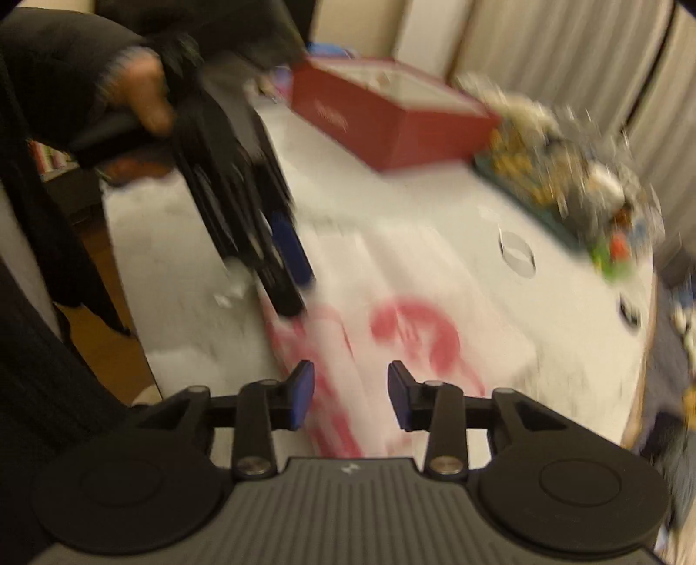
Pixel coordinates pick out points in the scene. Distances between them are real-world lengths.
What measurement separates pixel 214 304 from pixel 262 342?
0.054m

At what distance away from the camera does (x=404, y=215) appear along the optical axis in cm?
36.4

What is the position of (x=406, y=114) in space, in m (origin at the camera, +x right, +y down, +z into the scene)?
(0.064, -0.217, 0.330)

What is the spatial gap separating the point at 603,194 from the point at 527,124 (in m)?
0.197

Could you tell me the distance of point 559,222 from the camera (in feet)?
1.448

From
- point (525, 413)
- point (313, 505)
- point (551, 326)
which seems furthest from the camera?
point (551, 326)

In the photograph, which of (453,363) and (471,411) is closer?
(471,411)

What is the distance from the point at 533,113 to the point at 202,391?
2.430 feet

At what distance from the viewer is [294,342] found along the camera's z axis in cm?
22.7

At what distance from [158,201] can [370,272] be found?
9.96 inches

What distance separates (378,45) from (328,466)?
2.413 meters

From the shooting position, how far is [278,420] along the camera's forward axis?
9.0 centimetres

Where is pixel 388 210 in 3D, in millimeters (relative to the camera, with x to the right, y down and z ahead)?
(43, -105, 364)

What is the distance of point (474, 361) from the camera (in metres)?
0.259

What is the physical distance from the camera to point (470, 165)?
0.495m

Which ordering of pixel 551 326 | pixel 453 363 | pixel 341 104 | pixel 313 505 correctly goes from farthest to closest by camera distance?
pixel 341 104
pixel 551 326
pixel 453 363
pixel 313 505

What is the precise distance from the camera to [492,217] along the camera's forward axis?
41.0 centimetres

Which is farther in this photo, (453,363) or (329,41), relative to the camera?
(329,41)

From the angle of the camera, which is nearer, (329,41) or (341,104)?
(341,104)

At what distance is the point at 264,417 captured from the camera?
75 mm

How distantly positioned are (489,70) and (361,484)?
239.0 cm

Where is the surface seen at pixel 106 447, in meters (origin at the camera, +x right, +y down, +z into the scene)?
(-0.054, 0.032, 0.052)

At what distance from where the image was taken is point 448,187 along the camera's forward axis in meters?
0.430
